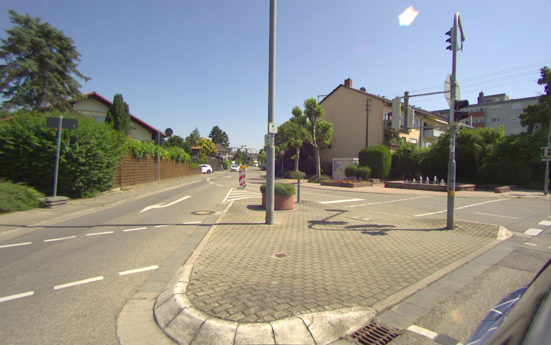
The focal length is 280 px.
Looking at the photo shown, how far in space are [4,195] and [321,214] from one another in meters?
9.47

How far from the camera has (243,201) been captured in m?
12.3

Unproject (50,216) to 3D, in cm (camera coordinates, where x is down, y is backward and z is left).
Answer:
(127, -797, 618)

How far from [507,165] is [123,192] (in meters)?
28.4

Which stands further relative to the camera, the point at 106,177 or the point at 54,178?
the point at 106,177

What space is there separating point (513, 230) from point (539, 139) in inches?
988

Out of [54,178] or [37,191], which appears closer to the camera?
[37,191]

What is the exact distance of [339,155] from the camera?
3902 centimetres

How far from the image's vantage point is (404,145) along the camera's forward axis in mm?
31712

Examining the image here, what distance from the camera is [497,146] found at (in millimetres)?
25057

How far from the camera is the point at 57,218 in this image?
781 centimetres

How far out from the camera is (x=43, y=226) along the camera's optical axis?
6908 mm

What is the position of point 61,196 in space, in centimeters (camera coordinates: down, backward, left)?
(108, -1162, 858)

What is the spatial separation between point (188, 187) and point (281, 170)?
23520mm

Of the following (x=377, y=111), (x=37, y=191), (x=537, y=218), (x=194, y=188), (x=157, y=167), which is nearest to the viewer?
(x=537, y=218)

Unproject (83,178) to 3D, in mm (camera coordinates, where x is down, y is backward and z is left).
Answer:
(386, -11624, 7686)

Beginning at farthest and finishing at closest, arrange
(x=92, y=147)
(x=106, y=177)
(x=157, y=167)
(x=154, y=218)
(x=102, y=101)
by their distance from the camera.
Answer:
(x=102, y=101)
(x=157, y=167)
(x=106, y=177)
(x=92, y=147)
(x=154, y=218)

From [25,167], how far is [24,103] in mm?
4653

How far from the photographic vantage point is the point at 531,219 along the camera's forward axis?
29.0 ft

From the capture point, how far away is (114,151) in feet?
43.5

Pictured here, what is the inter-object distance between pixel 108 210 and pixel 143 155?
9259 millimetres

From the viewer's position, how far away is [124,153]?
14.5 metres

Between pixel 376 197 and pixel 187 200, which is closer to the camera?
pixel 187 200
